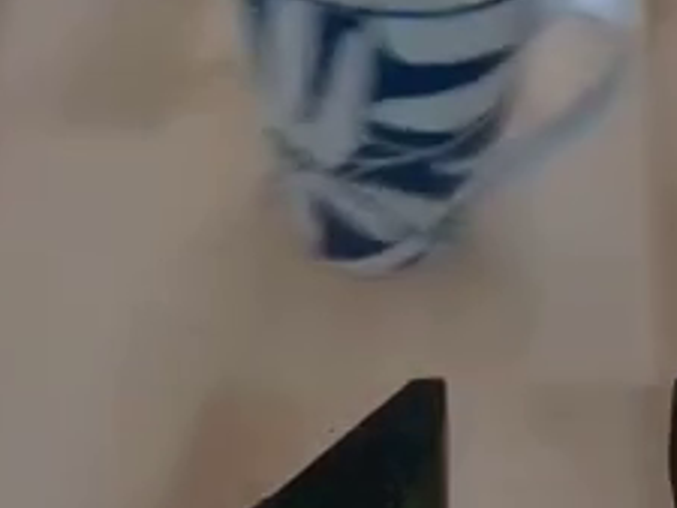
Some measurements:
> For my depth test, please say which of the mug at pixel (389, 55) and the spot at pixel (588, 296) is the farther object. Format: JSON
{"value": "spot at pixel (588, 296)"}
> For my depth test, please say which of the spot at pixel (248, 482) and the spot at pixel (91, 106) is the farther object. Format: JSON
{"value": "spot at pixel (91, 106)"}
> For my depth test, please say which of the spot at pixel (28, 208) and the spot at pixel (106, 440) is the farther object. Format: JSON
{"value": "spot at pixel (28, 208)"}
> For my depth test, please say which of the spot at pixel (642, 226) and the spot at pixel (513, 413) is the farther object. Format: JSON
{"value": "spot at pixel (642, 226)"}
